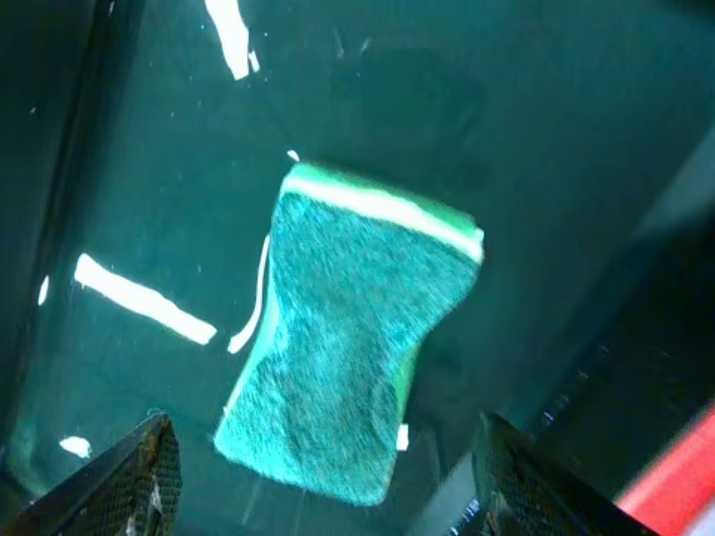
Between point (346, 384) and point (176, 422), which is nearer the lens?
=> Point (346, 384)
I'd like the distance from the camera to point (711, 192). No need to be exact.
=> 0.14 meters
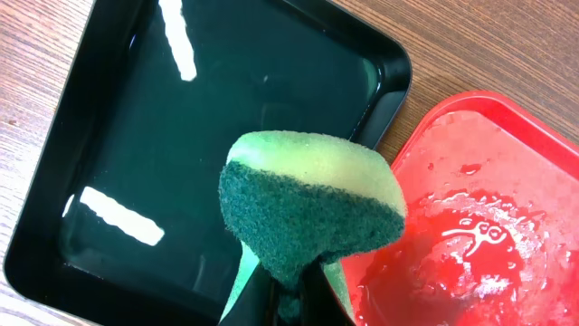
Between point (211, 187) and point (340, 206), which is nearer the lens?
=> Point (340, 206)
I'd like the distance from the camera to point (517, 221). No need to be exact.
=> 0.25 meters
